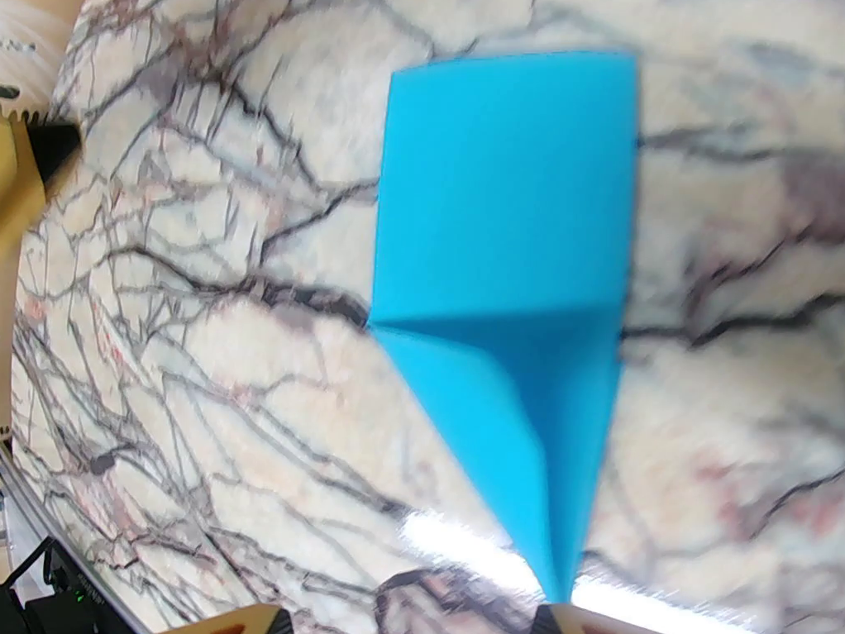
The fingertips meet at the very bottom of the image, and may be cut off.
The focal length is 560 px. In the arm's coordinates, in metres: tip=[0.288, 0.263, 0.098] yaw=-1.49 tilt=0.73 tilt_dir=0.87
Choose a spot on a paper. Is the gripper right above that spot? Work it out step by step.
Paper: pixel (509, 159)
Spot straight below the gripper: (584, 501)
Offset right in the picture ~ -0.025 m
Offset up in the picture ~ 0.116 m
Picture right, in the arm's axes = (cos(yaw), sin(yaw)) = (cos(-1.49), sin(-1.49)) = (0.081, -0.997)
Picture up, in the arm's axes = (-sin(yaw), cos(yaw)) = (0.997, 0.081)
Move = offset right * picture right + offset up * picture up = -0.025 * (0.081, -0.997) + 0.116 * (0.997, 0.081) = (0.114, 0.034) m
Target = tip + move = (0.288, 0.263) + (0.114, 0.034) = (0.402, 0.297) m
Length of the move = sqrt(0.114**2 + 0.034**2) = 0.119 m
Lined up (within 0.02 m)? 0.119 >= 0.02, so no
